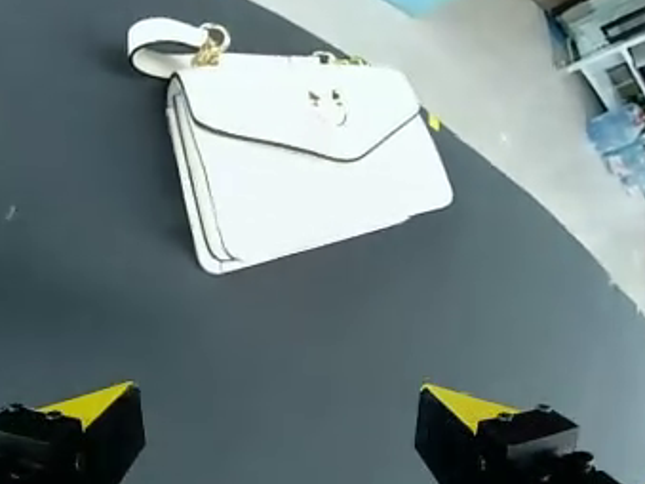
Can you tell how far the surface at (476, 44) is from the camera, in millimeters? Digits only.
2092

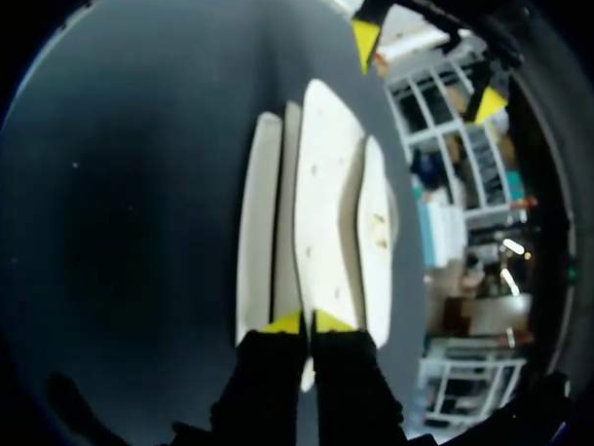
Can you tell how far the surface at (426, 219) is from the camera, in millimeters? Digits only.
1435

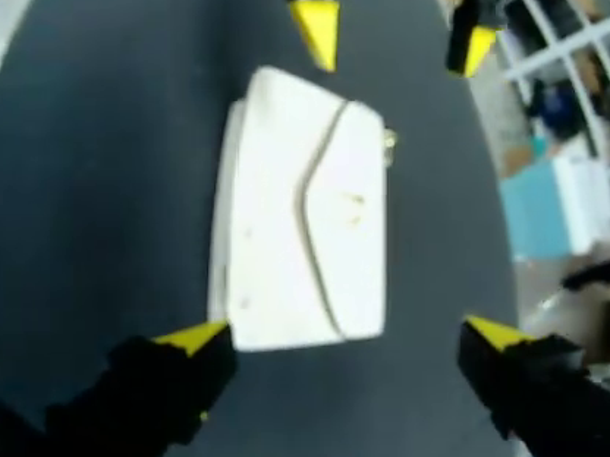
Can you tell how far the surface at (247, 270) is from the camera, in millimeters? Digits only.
195

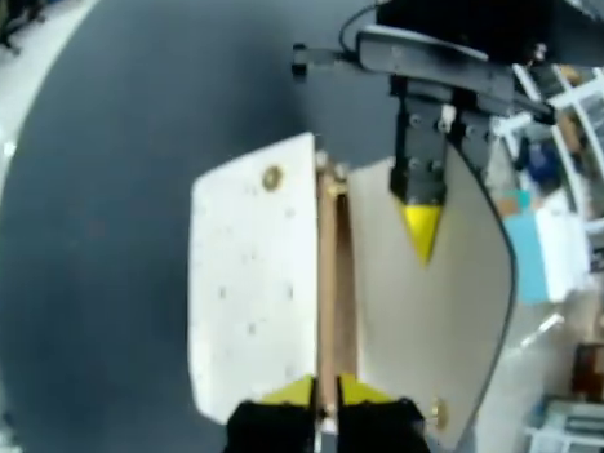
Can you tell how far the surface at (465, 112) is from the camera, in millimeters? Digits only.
120

